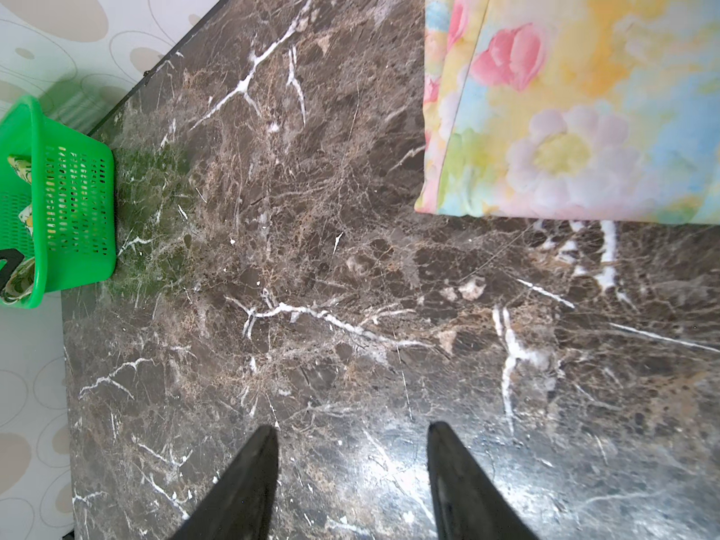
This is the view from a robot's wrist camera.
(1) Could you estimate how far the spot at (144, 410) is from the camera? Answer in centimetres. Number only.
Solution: 42.1
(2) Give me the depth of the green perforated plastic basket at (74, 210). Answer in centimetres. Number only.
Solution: 40.1
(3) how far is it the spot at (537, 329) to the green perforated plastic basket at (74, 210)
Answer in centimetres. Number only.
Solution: 55.1
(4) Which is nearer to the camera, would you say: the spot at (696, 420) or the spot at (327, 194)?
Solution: spot at (696, 420)
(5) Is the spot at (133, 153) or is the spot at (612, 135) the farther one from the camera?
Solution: spot at (133, 153)
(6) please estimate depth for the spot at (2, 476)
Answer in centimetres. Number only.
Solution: 54.9
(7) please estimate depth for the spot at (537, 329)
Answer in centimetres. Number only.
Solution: 17.8
